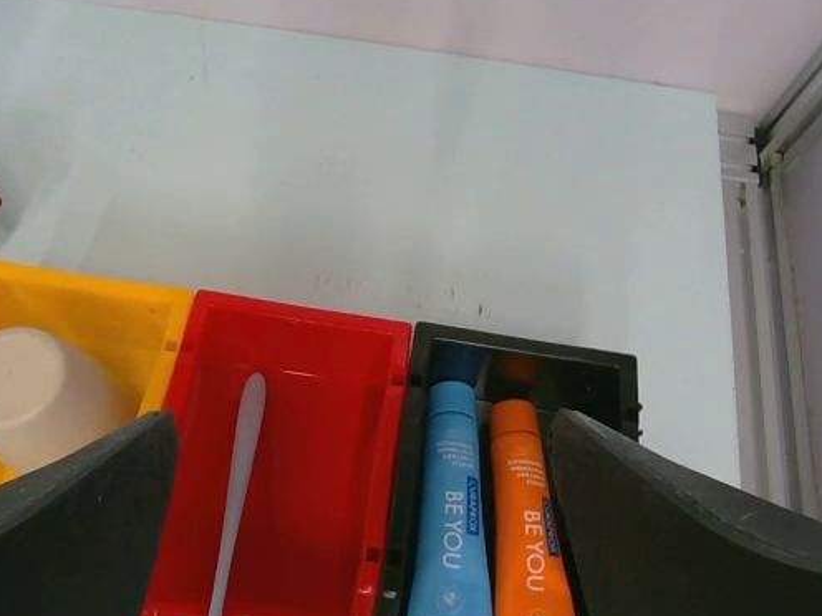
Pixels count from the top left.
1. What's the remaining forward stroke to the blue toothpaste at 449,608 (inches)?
0.9in
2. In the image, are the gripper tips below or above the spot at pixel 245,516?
above
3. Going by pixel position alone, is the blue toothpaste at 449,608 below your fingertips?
yes
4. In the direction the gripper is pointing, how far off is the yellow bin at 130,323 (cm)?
17.1cm
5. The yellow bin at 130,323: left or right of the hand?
left
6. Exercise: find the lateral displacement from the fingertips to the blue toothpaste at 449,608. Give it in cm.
4.3cm to the right
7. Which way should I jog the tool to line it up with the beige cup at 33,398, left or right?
left
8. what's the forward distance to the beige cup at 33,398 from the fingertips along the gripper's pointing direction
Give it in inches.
3.6in
